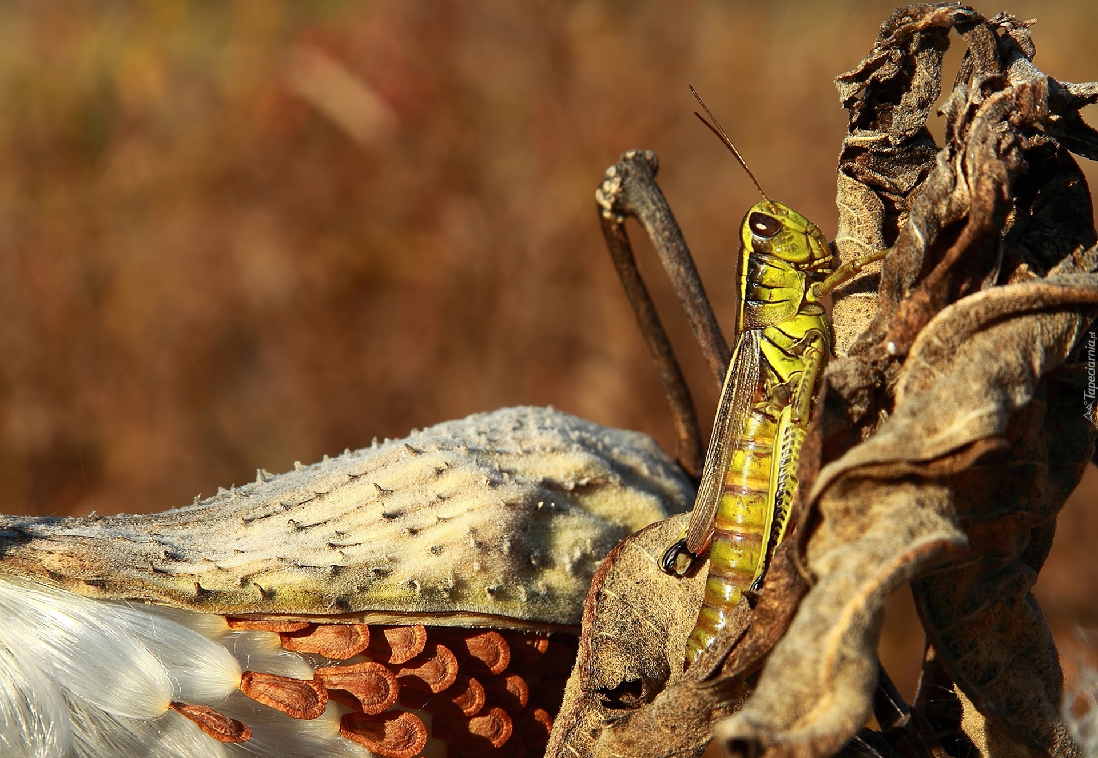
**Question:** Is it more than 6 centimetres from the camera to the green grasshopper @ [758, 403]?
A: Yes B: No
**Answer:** A

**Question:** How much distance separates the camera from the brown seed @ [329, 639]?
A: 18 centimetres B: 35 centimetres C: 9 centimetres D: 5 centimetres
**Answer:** C

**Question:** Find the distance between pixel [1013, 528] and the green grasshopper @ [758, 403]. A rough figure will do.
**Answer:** 3 centimetres.

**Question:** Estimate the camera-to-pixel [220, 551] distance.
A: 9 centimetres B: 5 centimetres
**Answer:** A

